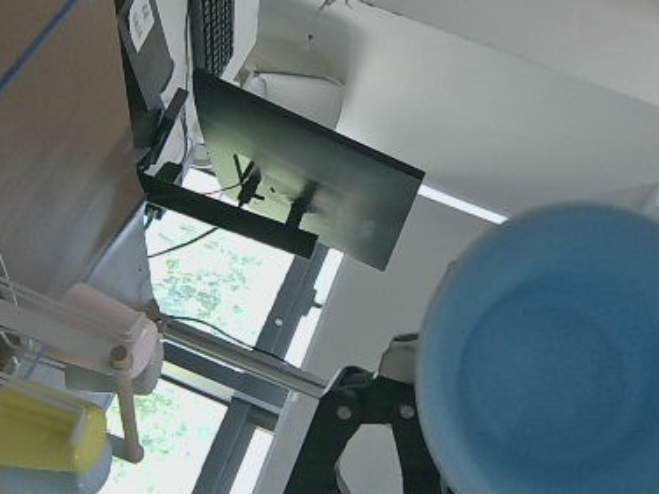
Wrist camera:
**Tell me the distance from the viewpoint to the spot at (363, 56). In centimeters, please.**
252

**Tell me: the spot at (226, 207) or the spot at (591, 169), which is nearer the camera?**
spot at (226, 207)

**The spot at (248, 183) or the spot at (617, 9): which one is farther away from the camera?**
spot at (617, 9)

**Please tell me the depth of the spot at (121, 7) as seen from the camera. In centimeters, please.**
90

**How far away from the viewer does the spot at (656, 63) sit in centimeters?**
231

